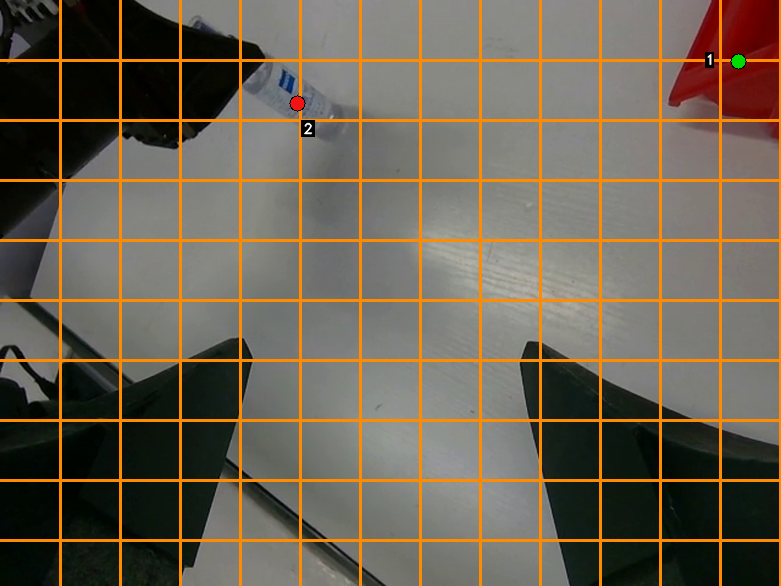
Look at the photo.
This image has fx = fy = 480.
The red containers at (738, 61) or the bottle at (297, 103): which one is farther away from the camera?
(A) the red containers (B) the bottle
B

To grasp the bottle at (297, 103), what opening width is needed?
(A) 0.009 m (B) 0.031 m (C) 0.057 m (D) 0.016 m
B

